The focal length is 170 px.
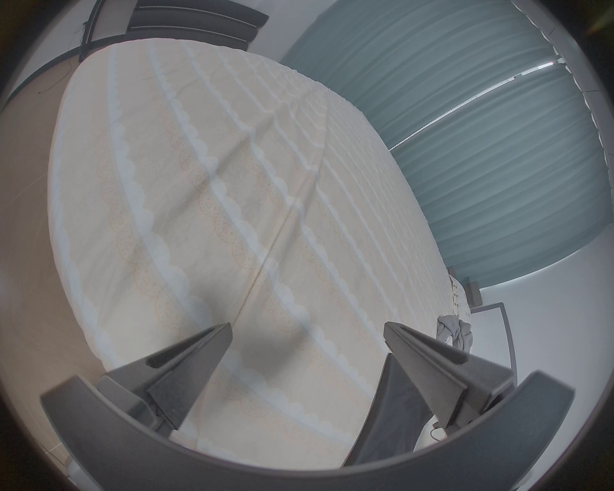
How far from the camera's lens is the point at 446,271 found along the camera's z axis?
3.460ft

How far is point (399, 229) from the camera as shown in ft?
1.52

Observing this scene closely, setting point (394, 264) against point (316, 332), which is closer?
point (316, 332)

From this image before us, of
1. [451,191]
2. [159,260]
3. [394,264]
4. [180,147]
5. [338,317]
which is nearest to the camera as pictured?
[159,260]

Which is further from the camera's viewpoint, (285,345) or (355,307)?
(355,307)

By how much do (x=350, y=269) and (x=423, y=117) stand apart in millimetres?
1606

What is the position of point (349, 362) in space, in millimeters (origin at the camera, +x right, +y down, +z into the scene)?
(55, 150, 182)

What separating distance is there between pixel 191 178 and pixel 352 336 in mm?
258

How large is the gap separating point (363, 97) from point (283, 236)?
175.5 cm

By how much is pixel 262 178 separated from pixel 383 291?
275 millimetres

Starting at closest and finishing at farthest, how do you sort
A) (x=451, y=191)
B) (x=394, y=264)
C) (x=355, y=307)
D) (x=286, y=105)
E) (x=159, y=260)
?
1. (x=159, y=260)
2. (x=355, y=307)
3. (x=286, y=105)
4. (x=394, y=264)
5. (x=451, y=191)

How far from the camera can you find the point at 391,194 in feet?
1.80

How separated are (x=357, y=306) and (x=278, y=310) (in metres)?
0.13

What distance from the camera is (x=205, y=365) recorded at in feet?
0.20

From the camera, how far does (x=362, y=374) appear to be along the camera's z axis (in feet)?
0.62

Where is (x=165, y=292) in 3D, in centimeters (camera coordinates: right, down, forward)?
(-10.3, 3.4, 9.6)

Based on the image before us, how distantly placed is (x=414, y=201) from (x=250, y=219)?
1.11m

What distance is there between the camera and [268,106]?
0.24 m

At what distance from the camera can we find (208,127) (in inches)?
6.13

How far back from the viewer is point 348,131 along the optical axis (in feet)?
1.64

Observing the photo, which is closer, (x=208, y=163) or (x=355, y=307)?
(x=208, y=163)

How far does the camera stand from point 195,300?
0.356ft

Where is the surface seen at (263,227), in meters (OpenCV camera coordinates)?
(-0.044, -0.019, 0.169)
